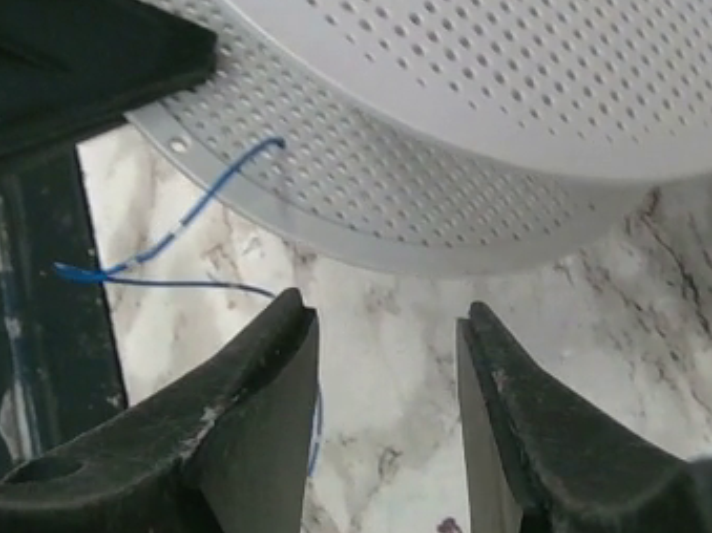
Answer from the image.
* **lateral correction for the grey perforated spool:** right
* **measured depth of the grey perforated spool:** 152 mm
